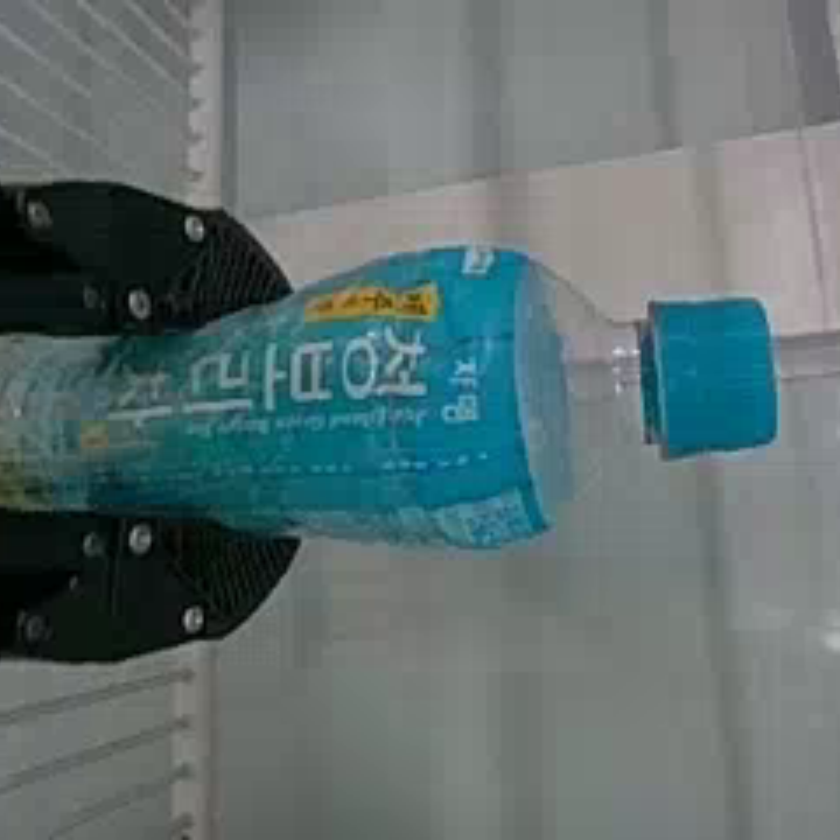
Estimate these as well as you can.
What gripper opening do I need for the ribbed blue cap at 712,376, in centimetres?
2.3cm

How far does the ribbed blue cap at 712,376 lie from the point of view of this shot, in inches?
5.1in

